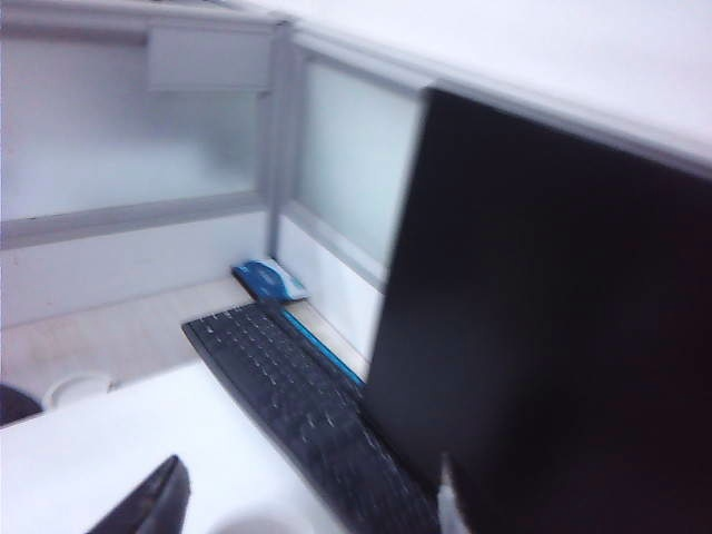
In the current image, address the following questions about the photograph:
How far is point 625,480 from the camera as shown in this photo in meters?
0.299

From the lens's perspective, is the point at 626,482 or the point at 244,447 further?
the point at 244,447

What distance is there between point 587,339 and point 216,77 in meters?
0.653

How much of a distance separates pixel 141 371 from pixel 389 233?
405 millimetres

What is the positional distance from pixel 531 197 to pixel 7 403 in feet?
2.133

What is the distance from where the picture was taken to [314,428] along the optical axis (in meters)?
0.579

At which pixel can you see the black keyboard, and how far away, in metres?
(302, 406), 0.605 metres

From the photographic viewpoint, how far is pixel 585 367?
0.304 metres

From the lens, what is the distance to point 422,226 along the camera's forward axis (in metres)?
0.391

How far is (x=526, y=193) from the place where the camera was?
31.1cm

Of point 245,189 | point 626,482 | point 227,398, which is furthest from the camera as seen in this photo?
point 245,189

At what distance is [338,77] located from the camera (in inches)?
29.99

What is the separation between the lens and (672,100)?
1.358ft

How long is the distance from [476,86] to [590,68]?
0.128 meters

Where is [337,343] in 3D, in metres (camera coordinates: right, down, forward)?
(-0.041, 0.129, 0.837)

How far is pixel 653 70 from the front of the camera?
0.421 metres

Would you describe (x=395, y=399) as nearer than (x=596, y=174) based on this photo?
No

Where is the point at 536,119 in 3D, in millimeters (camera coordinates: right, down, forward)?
(103, -86, 301)
